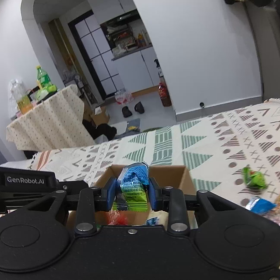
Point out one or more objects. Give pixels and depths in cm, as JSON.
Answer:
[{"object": "green wrapped sweet", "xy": [254, 178], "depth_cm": 22.0}, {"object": "blue foil packet", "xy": [258, 205], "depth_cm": 17.5}, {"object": "blue-and-green crinkled snack packet", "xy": [132, 187], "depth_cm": 12.0}]

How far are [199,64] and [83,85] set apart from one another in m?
2.439

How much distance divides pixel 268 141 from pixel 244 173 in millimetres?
124

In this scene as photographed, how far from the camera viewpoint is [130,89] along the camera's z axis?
2.632 m

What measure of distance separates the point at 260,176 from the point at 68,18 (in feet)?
12.116

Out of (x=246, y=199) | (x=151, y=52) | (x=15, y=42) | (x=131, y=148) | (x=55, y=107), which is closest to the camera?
(x=246, y=199)

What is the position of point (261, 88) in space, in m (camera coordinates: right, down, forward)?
(1.153, -0.483, 1.132)

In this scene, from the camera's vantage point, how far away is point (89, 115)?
2.058 meters

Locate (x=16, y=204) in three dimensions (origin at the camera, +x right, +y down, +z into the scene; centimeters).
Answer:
(-10.5, 5.5, 9.9)

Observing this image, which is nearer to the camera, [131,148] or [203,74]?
[131,148]

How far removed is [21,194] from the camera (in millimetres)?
92

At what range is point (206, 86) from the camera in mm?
1278

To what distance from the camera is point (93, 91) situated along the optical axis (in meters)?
3.194

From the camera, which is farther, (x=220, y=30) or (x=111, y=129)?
(x=111, y=129)

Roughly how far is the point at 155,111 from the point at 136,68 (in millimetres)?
1014

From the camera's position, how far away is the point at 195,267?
0.035 m

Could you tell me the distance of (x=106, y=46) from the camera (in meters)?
2.682

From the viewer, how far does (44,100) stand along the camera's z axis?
0.782 meters
